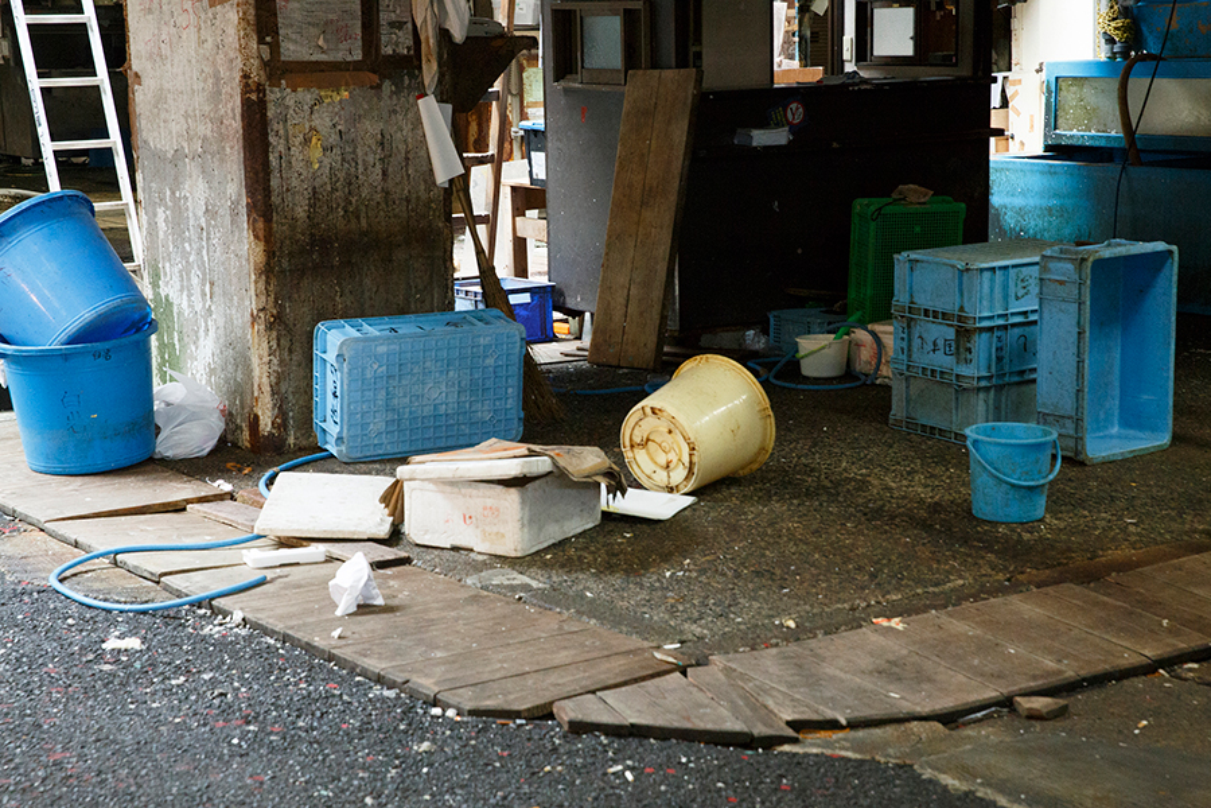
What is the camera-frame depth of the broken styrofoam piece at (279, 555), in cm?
453.9
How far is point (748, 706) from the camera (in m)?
3.371
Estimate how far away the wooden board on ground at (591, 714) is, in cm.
329.3
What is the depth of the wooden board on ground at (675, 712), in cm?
333.2
